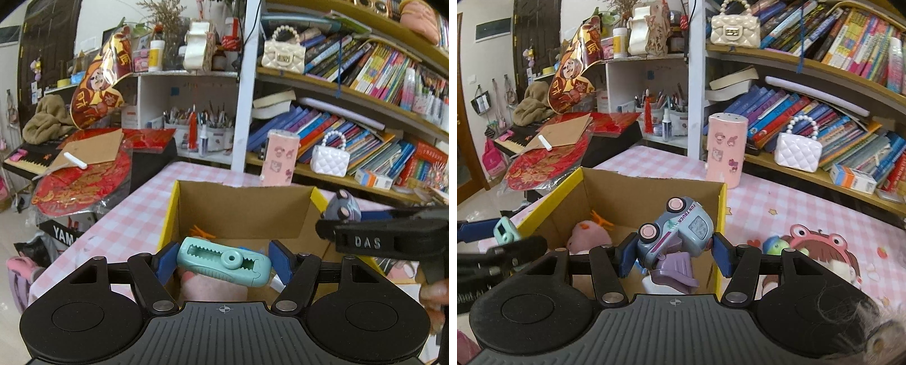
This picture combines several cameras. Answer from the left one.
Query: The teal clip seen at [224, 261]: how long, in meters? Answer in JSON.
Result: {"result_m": 0.060}
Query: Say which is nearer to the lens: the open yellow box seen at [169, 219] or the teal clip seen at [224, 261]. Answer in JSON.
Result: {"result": "teal clip"}
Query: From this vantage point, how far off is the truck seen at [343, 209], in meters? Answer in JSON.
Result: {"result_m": 0.184}
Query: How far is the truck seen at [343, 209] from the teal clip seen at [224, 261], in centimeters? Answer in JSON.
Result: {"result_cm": 13.4}
